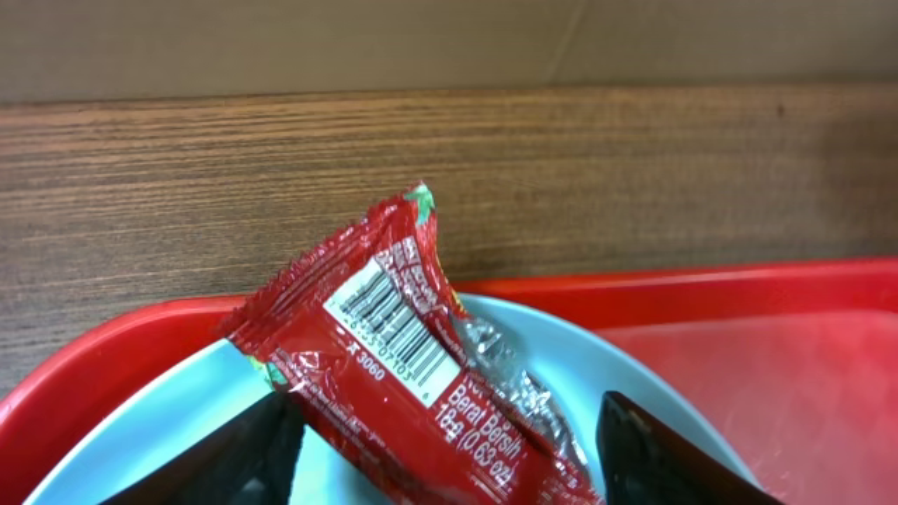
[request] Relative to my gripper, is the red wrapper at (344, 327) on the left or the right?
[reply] left
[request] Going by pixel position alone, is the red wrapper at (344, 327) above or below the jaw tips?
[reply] above
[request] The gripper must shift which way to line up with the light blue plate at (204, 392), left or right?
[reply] left
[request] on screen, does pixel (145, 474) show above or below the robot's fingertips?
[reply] below
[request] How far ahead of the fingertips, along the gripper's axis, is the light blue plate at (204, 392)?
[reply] 0.012 m
